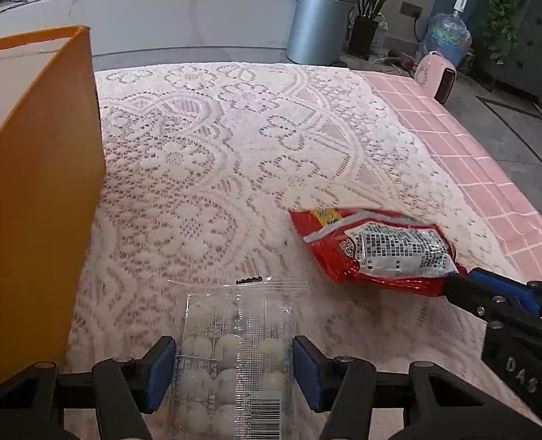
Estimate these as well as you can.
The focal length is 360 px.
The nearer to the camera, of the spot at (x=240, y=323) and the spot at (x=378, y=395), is the spot at (x=378, y=395).
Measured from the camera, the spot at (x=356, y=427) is 6.4 cm away.
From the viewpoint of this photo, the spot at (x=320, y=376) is 10.3 cm away.
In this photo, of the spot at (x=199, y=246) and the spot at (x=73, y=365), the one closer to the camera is the spot at (x=73, y=365).
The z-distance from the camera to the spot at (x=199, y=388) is 13.2 cm.
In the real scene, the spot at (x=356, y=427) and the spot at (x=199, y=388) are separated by 8.6 cm, point to point.
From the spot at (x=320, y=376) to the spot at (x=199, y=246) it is 13.5 cm.
